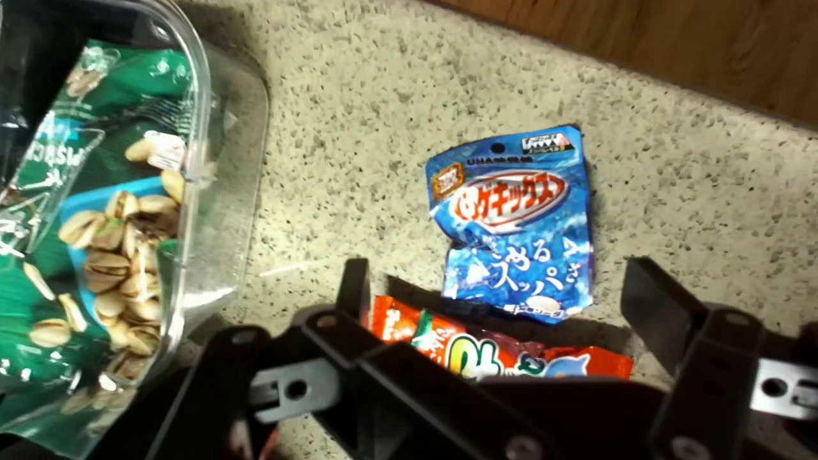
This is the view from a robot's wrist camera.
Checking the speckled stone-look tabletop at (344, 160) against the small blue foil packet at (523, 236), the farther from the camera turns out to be the speckled stone-look tabletop.
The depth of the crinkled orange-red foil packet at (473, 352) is 25.2 centimetres.
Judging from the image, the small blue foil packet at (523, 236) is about 10.0 centimetres long.
